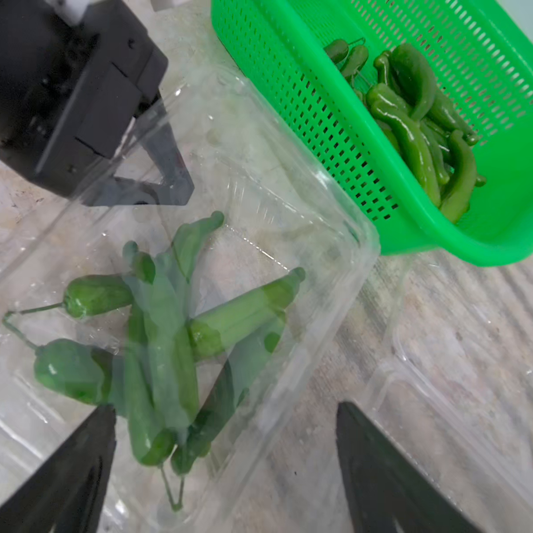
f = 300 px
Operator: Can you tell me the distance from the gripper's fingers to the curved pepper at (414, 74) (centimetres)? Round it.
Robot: 32 cm
